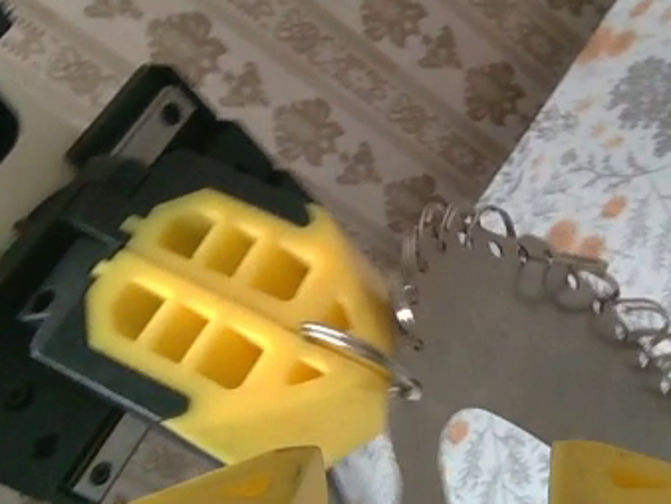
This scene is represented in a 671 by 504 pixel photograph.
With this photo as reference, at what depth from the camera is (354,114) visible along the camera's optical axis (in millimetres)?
753

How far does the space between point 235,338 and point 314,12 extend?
610 millimetres

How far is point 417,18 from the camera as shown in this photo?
73.8 centimetres

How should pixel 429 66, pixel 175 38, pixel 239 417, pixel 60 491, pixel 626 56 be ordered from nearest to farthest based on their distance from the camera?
1. pixel 239 417
2. pixel 60 491
3. pixel 626 56
4. pixel 175 38
5. pixel 429 66

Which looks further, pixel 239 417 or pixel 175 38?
pixel 175 38

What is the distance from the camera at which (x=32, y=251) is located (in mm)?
177

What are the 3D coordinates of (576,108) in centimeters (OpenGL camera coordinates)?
(21.5, 12.8, -66.5)

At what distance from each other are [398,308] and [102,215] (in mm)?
67

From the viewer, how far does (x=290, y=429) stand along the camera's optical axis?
0.481 feet

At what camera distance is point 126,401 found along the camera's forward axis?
0.15 metres

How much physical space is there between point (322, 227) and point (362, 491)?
0.53 metres

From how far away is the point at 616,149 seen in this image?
58.5 centimetres

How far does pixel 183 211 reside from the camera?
0.548ft

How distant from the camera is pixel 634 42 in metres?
0.64

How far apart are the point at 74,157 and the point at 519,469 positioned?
39.4cm

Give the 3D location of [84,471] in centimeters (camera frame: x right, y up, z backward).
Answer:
(-6.0, -5.3, -20.1)

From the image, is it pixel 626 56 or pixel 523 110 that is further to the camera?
pixel 523 110

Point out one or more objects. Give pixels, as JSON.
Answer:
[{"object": "flat grey metal plate", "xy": [582, 316]}, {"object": "keyring", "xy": [354, 350]}]
